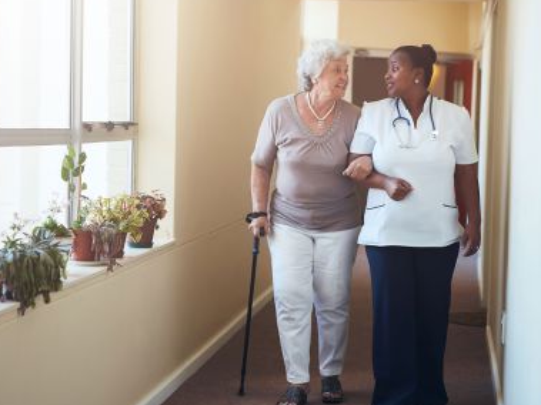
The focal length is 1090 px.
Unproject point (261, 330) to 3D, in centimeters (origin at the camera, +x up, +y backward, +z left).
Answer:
(-75, -642, 5)

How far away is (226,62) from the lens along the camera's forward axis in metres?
5.81

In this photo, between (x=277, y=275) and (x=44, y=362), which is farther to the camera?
(x=277, y=275)

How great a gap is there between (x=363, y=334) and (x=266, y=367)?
3.87ft

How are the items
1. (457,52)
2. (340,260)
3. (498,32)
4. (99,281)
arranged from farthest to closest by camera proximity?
(457,52), (498,32), (340,260), (99,281)

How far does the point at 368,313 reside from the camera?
723 cm

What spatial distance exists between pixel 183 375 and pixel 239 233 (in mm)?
1463

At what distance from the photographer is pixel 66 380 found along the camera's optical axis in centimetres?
360

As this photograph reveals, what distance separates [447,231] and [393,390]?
2.30 feet

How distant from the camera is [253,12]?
6520 millimetres

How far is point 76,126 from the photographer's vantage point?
4.18 m

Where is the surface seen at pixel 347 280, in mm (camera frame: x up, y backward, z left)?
(-338, -4738, -335)

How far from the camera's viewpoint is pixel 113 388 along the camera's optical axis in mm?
4095

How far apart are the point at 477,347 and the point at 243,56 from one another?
2127 millimetres

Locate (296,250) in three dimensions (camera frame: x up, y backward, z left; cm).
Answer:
(-20, -467, -11)

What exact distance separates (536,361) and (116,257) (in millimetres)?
1753

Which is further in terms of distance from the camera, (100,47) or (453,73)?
(453,73)

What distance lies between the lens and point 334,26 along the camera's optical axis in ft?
43.2

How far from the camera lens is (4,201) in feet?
11.7

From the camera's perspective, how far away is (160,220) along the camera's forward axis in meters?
4.83

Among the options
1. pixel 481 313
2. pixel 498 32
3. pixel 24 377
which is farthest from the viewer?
pixel 481 313

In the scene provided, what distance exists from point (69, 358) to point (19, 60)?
100 cm
